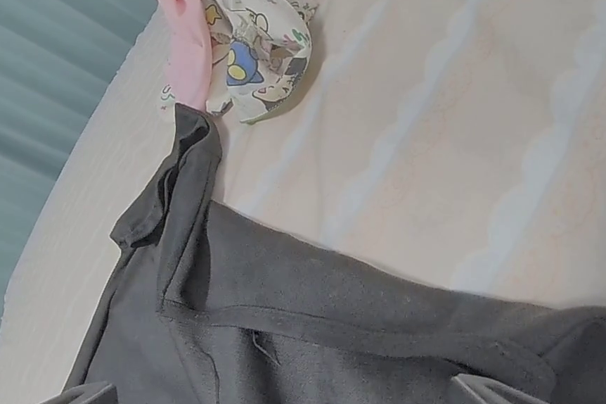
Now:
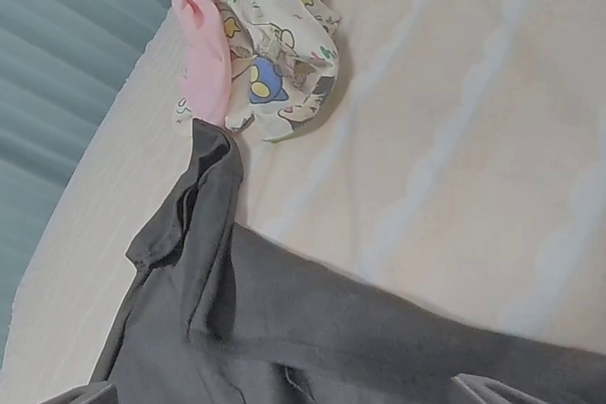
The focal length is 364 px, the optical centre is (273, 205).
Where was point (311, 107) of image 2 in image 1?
[284, 87]
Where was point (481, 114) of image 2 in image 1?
[441, 87]
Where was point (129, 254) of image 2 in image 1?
[113, 235]
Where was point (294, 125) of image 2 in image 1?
[267, 105]
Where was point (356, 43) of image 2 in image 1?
[330, 27]
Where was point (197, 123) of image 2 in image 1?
[179, 108]
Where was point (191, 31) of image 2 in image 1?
[173, 18]
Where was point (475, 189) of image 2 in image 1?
[432, 157]
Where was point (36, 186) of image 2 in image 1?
[28, 178]
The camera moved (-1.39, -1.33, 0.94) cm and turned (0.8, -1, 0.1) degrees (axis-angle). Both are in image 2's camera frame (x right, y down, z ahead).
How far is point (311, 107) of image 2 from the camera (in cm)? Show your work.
Match in image 1: (284, 87)
Lens distortion: small
Corrected for the turn = (284, 87) rotated by (-0.8, 1, -0.1) degrees = (290, 92)
Shift in x = 290 - 311 = -21 px
Pixels from centre = 290 - 273 = 17 px
Depth = (focal length × move right - pixels from centre × move ahead) / shift = (364 × (-1.39) - 17 × 0.94) / (-21) = (-505.96 - 15.98) / (-21) = -521.94 / (-21) = 24.9 cm
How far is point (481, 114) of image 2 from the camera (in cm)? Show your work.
Match in image 1: (441, 87)
Lens distortion: too large to triangulate
Depth ≈ 16.2 cm
